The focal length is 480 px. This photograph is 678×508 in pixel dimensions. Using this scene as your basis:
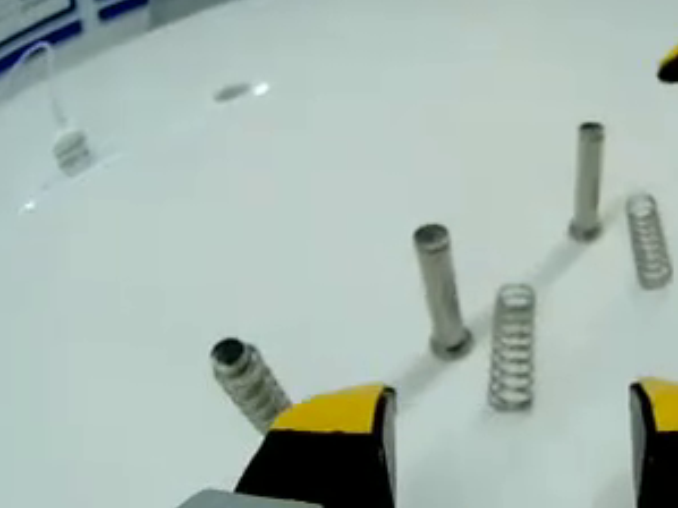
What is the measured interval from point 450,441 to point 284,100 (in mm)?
332

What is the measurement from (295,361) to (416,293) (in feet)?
0.200

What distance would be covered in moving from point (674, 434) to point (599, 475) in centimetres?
7.0

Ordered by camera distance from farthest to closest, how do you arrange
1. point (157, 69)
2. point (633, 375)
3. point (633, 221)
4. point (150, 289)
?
point (157, 69) > point (150, 289) > point (633, 221) > point (633, 375)

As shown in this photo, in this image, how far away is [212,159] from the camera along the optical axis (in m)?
0.354

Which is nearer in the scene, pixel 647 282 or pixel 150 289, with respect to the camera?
pixel 647 282

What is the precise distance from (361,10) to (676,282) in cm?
59.1

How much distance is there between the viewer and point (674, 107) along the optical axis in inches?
10.63

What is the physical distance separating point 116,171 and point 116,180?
1.8 centimetres

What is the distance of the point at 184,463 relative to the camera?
17.4 cm

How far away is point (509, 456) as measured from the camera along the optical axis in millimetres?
145

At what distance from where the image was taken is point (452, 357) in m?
0.181

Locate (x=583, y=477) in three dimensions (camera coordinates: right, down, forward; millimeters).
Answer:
(71, 76, 130)

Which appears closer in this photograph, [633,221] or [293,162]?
[633,221]

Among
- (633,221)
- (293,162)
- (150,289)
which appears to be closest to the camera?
(633,221)

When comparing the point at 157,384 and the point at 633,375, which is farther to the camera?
the point at 157,384

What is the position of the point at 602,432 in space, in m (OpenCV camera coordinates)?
(0.083, 0.065, 0.139)

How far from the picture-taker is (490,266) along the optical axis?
0.211 metres

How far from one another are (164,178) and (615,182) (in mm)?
311

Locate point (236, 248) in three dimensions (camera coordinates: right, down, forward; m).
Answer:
(-0.058, -0.001, 0.266)

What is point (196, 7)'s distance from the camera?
1527 millimetres

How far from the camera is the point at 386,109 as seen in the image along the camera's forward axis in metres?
0.354

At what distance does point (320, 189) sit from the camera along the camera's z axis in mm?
291
